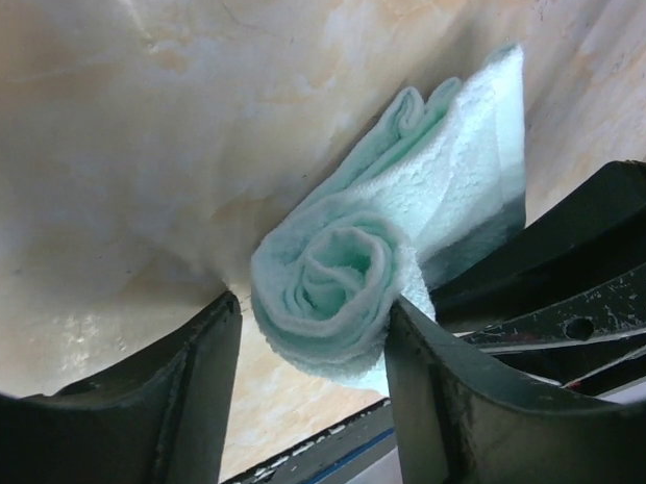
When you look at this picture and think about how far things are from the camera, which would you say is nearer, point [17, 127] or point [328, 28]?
Point [17, 127] is nearer the lens.
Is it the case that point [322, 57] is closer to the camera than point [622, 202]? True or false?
true
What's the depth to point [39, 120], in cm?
Estimated at 8.0 cm.
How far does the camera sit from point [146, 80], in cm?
Somewhere near 8.9 cm.
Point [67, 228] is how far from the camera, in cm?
About 9.6 cm from the camera.
